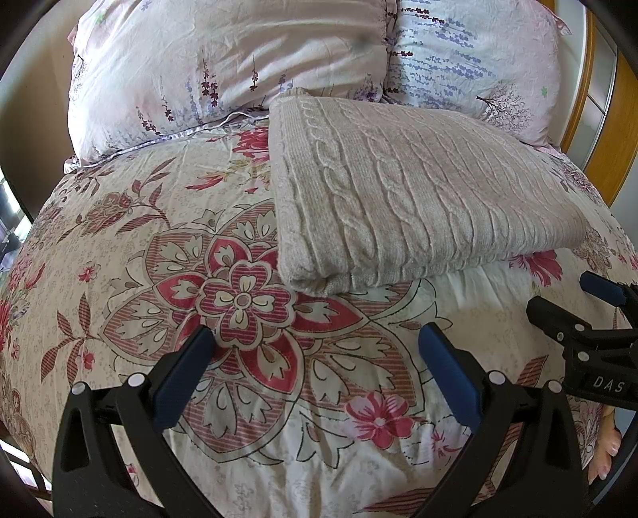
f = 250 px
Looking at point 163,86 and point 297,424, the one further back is point 163,86.
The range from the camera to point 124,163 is 9.6 in.
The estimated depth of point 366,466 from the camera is 2.8 in.
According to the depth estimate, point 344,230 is 4.2 in from the camera.
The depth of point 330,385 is 3.7 in.
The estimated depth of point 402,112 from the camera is 6.8 in.
